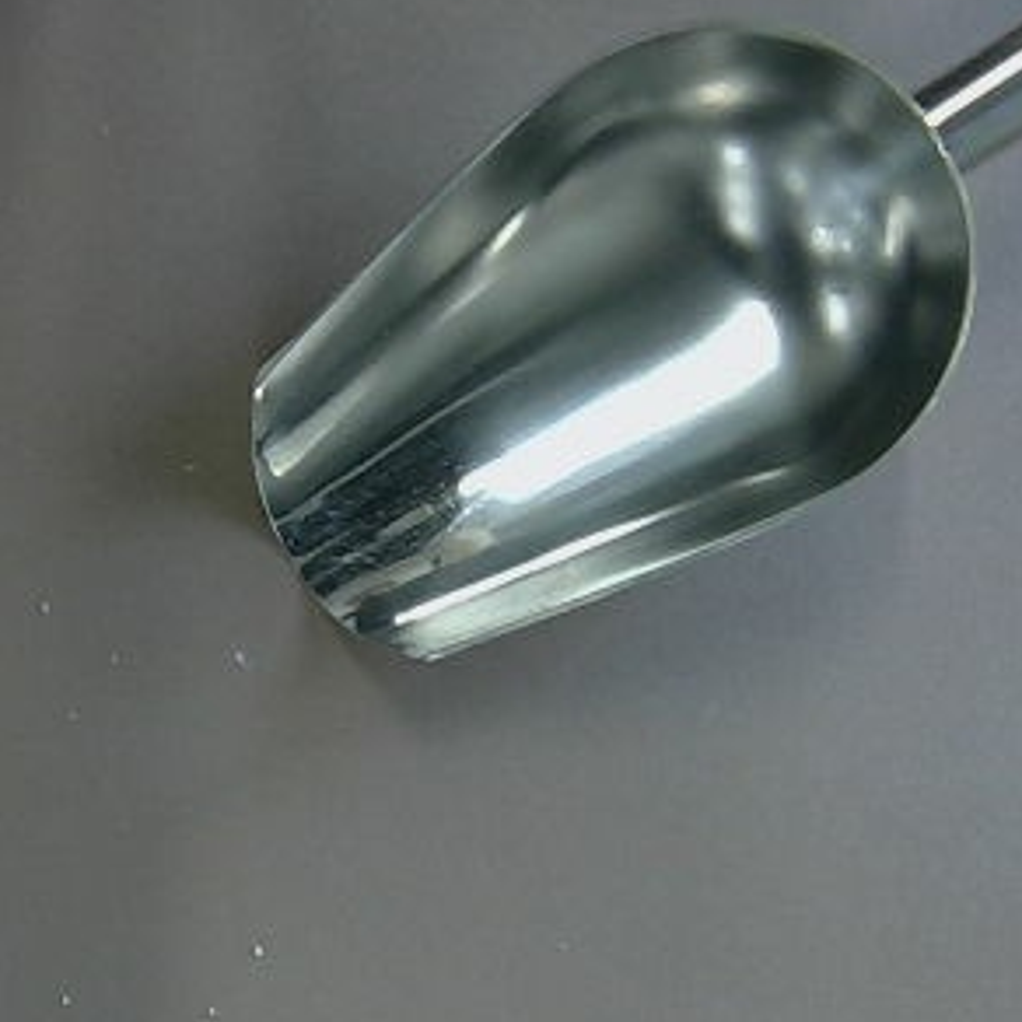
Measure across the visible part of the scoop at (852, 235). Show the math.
True span: about 7.9 cm
Edge pixels: (745, 29), (934, 392)
Apparent span = sqrt((934 - 745)^2 + (392 - 29)^2) = 409 px
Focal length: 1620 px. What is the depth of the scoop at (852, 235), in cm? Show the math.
Distance = focal length * true span / apparent span = 1620 * 7.9 / 409 = 31.3 cm
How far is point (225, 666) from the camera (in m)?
0.349
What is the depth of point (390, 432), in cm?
32.8
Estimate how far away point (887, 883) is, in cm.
34.0
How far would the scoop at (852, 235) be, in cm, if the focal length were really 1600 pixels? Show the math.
Distance = focal length * true span / apparent span = 1600 * 7.9 / 409 = 30.9 cm
